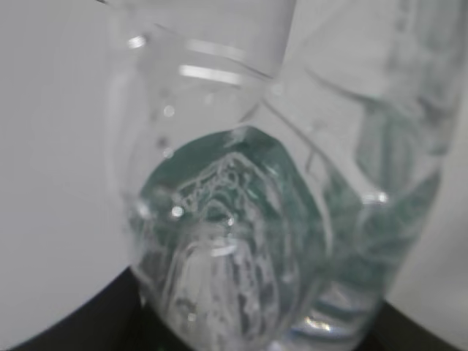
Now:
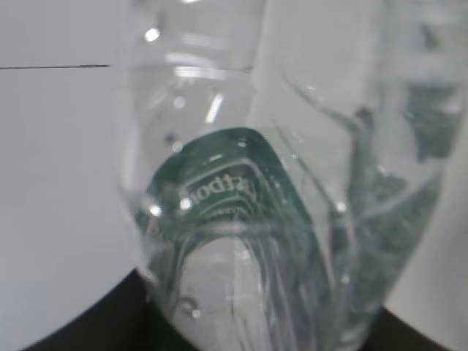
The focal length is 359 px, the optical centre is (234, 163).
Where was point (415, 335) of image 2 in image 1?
on the gripper
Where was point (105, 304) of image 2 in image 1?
on the gripper
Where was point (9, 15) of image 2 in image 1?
out of view
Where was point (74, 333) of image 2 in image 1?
on the gripper
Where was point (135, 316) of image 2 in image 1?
on the gripper
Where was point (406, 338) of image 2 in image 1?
on the gripper
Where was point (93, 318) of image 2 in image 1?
on the gripper
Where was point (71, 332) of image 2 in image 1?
on the gripper
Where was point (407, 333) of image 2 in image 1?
on the gripper
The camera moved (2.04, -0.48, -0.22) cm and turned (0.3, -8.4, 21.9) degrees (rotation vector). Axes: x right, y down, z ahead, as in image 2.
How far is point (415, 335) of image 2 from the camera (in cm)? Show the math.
In image 1: it moves with the camera, so can't triangulate
Estimated depth ≈ 7.2 cm
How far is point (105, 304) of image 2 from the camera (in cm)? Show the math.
In image 1: it moves with the camera, so can't triangulate
Estimated depth ≈ 8.0 cm
